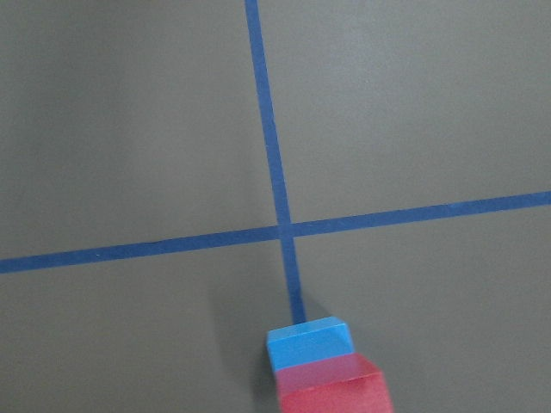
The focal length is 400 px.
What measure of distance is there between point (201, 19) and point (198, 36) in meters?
0.015

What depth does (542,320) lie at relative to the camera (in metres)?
0.281

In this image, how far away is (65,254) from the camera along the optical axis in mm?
288

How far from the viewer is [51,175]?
0.973 ft

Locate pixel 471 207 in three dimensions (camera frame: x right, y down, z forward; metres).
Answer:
(0.144, 0.000, 0.293)

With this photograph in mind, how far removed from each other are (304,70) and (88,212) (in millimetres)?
194

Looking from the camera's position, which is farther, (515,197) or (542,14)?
(542,14)

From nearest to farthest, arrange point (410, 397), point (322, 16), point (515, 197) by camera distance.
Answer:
1. point (410, 397)
2. point (515, 197)
3. point (322, 16)

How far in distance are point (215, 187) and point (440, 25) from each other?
0.218 meters

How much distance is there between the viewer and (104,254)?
28.8cm

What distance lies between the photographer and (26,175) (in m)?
0.297

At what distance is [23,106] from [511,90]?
37.5 cm

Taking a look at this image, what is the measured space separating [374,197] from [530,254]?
0.392 ft

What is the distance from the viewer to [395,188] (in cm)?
29.6

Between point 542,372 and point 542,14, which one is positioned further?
point 542,14

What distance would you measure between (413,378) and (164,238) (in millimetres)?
200

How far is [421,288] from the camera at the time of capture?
0.284 meters

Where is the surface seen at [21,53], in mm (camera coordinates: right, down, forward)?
(-199, -121, 312)

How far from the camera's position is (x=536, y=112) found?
30.4 centimetres

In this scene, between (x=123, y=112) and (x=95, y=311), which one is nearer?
(x=95, y=311)

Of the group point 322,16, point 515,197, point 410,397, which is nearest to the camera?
point 410,397

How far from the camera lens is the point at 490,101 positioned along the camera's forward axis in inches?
12.03

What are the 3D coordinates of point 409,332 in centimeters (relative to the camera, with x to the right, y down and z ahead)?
(9.4, 8.7, 28.0)
